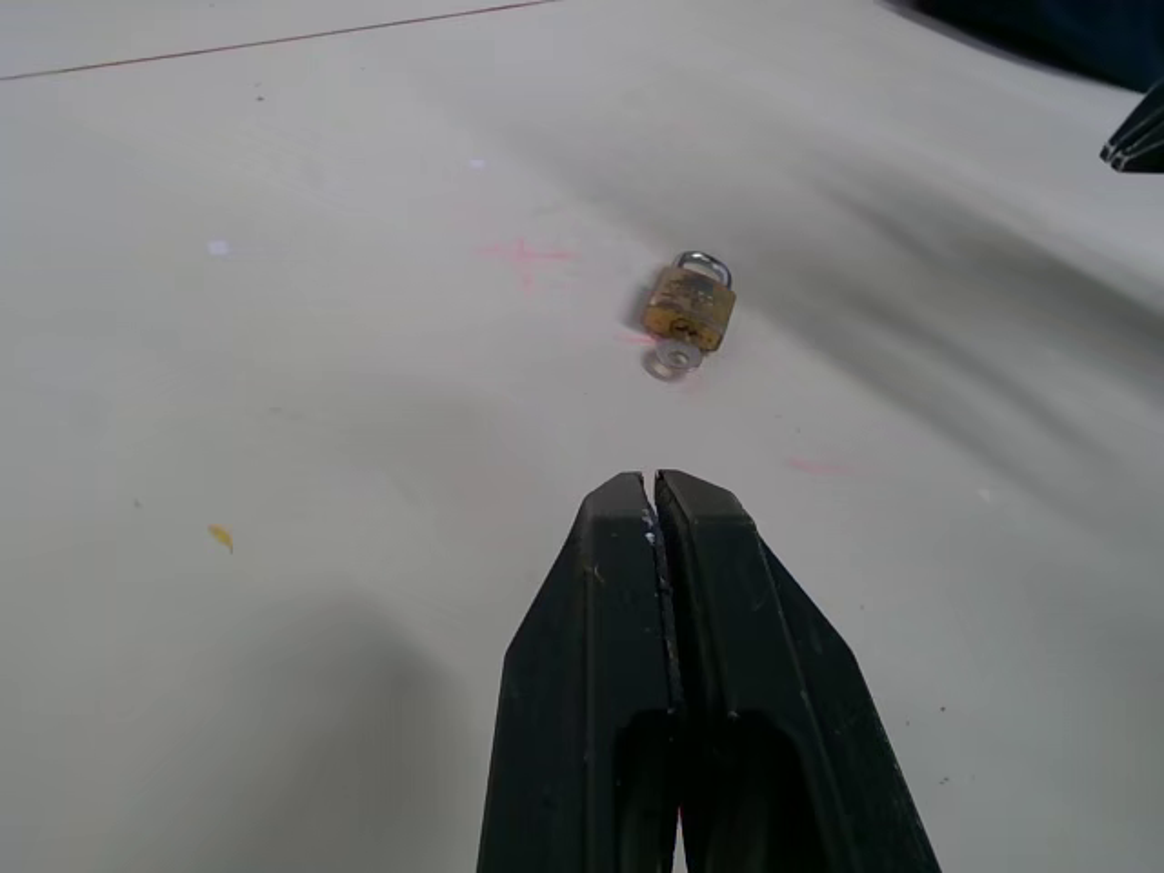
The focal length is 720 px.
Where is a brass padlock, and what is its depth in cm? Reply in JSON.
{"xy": [693, 299], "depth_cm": 20.2}
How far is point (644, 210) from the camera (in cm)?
24.4
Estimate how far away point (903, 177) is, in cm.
32.3
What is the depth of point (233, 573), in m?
0.125
